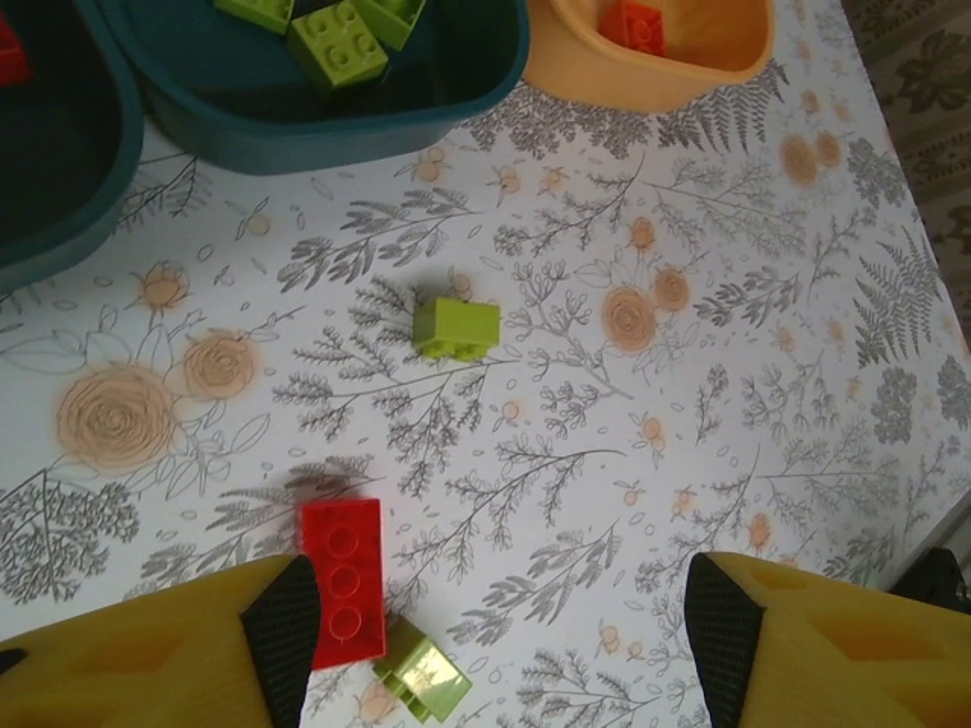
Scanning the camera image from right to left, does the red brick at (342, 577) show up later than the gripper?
Yes.
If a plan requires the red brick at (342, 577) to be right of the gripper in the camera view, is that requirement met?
No.
